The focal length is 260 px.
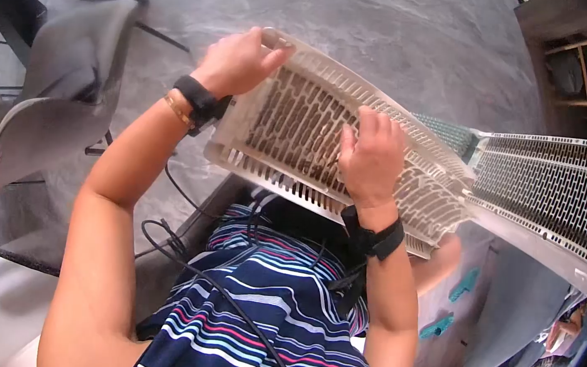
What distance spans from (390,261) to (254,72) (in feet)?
0.944

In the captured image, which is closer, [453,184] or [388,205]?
[388,205]

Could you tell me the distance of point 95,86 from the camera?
41.8cm

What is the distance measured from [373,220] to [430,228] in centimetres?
24.4

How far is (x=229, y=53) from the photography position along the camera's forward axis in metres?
0.275

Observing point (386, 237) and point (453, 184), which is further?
point (453, 184)

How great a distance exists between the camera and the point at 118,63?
0.460m

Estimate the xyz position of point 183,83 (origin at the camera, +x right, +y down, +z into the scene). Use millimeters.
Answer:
(-125, -116, 260)

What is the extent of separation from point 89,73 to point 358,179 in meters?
0.598

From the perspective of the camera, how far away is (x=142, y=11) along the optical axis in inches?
33.06

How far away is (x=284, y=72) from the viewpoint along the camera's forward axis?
363 mm

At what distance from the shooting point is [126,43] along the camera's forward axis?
0.465 meters

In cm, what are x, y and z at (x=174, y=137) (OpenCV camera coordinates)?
(-13.8, -5.2, 27.2)

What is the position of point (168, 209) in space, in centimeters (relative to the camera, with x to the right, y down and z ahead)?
(-53.1, 12.3, 100.1)

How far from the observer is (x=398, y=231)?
31.7 centimetres

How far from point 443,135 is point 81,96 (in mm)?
881

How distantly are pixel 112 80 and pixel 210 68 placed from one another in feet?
1.273

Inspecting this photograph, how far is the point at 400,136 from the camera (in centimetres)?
32.0

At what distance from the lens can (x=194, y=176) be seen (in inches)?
38.83

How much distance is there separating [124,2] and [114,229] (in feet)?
2.092
